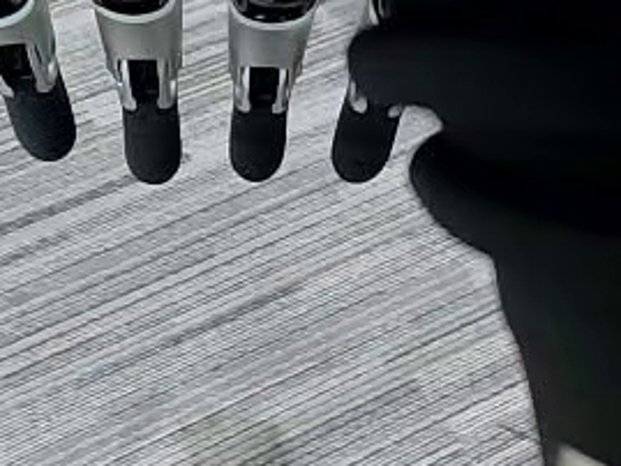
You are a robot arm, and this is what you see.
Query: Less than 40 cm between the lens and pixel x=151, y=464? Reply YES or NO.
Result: NO
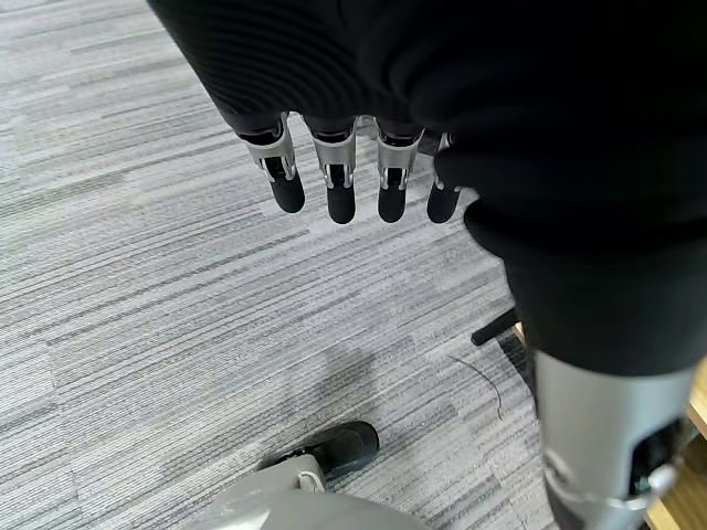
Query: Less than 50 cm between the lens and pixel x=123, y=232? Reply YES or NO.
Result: NO
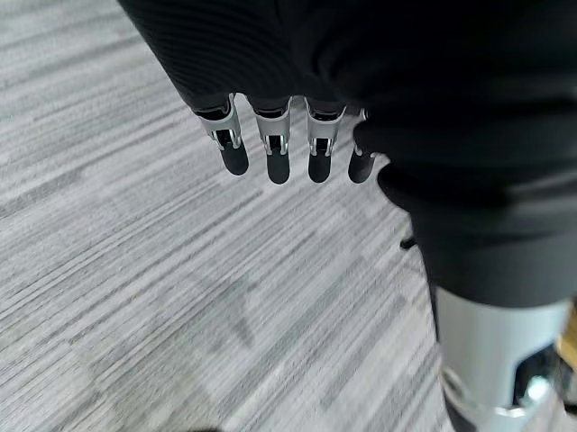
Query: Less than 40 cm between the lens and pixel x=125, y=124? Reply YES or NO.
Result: NO
